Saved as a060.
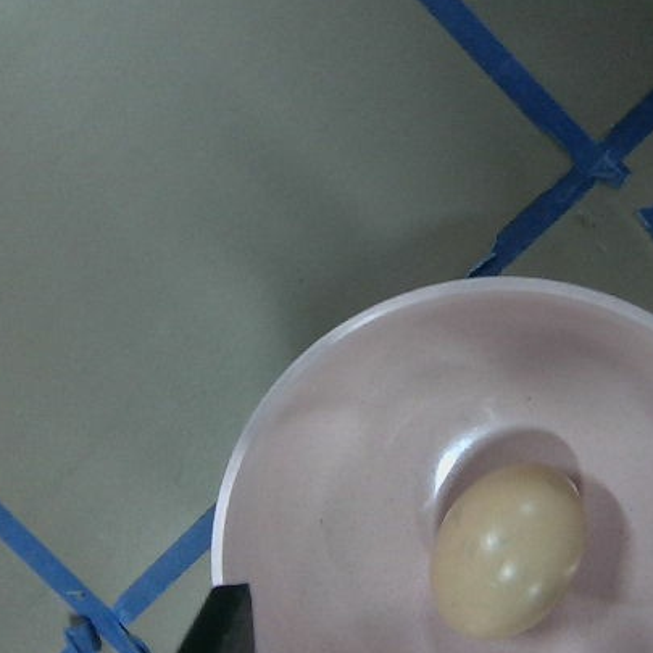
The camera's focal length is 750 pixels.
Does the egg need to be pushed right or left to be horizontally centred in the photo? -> left
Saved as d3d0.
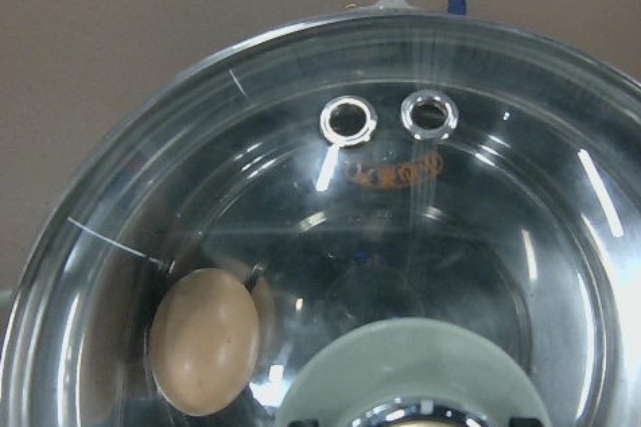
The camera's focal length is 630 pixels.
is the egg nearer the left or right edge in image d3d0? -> left
